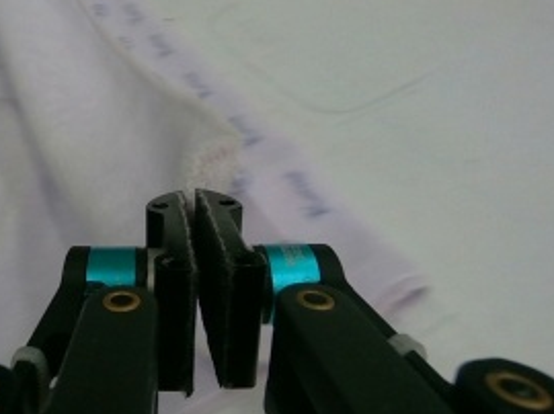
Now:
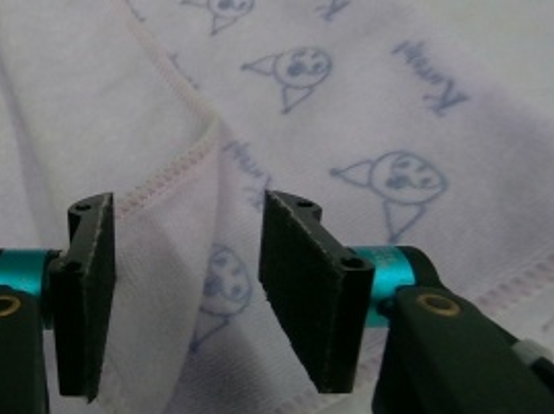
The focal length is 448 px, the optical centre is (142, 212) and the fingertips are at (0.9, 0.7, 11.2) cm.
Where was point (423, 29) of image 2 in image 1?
[306, 164]
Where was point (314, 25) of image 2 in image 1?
[240, 151]
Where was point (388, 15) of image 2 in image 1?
[285, 150]
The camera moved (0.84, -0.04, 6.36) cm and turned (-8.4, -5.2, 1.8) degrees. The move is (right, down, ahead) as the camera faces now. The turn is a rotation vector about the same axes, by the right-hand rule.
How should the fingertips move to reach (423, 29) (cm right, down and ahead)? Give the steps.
Match in image 1: (306, 164)
Lens distortion: small
Corrected for the turn = (306, 164) rotated by (8.4, 5.2, -1.8) degrees = (357, 86)
Shift in x = 357 - 423 = -66 px
Pixels from centre = 357 - 142 = 215 px
Depth = (focal length × move right - pixels from centre × move ahead) / shift = (448 × 0.84 - 215 × 6.36) / (-66) = (376.32 - 1367.4) / (-66) = -991.08 / (-66) = 15.0 cm
Right of the camera ≈ 9.5 cm
Down from the camera ≈ -6.3 cm
Offset = (right, down, depth) - fingertips = (9.5, -6.3, 15.0) - (0.9, 0.7, 11.2) = (8.6, -7.0, 3.8) cm
If I closed now, would that point be between the fingertips? no
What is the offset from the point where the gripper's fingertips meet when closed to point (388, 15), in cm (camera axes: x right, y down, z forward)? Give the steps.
Match in image 1: (285, 150)
Lens distortion: small
Corrected for the turn = (285, 150) rotated by (8.4, 5.2, -1.8) degrees = (334, 72)
Shift in y = 72 - 15 = 57 px
Pixels from centre = 72 - 212 = -140 px
Depth = (focal length × move down - pixels from centre × move ahead) / shift = (448 × (-0.04) - (-140) × 6.36) / 57 = (-17.92 - (-890.4)) / 57 = 872.48 / 57 = 15.3 cm
Right of the camera = (x - centre x) × depth / focal length = (388 - 142) × 15.3 / 448 = 8.4 cm
Down from the camera = (y - centre y) × depth / focal length = (15 - 212) × 15.3 / 448 = -6.7 cm
Offset = (right, down, depth) - fingertips = (8.4, -6.7, 15.3) - (0.9, 0.7, 11.2) = (7.5, -7.4, 4.1) cm
If I closed now, would that point be between the fingertips? no
